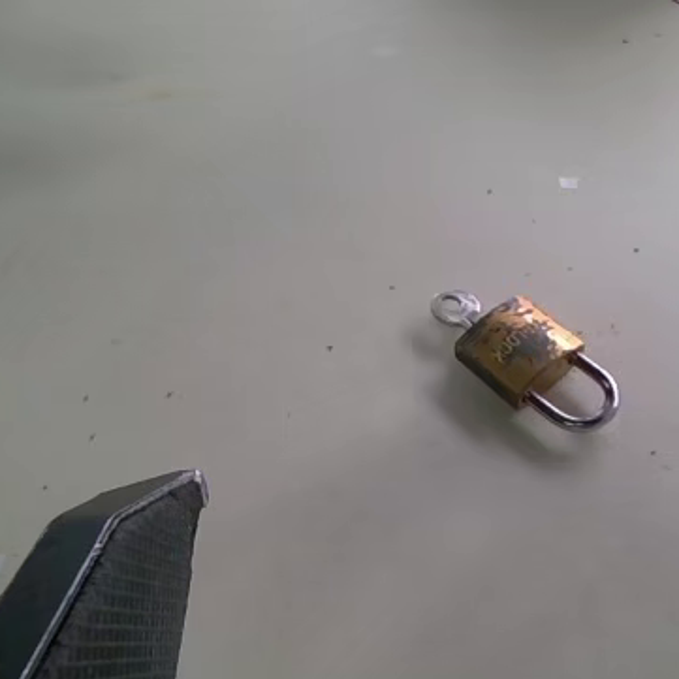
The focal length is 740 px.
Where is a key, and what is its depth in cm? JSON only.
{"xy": [454, 303], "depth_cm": 20.8}
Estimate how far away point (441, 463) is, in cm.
18.2
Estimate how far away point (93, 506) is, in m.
0.079
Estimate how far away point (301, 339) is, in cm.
20.4
